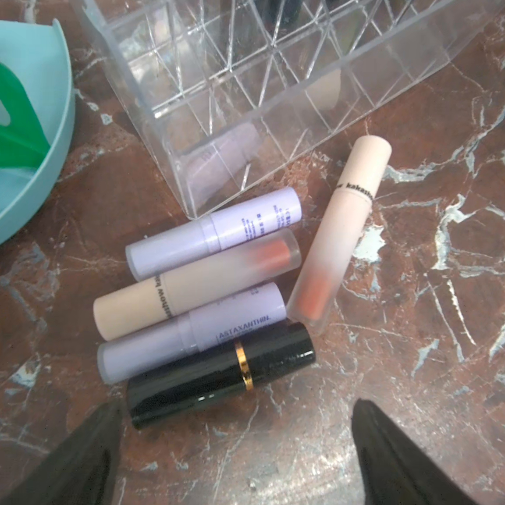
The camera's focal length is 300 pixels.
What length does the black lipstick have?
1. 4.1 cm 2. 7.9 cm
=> 2
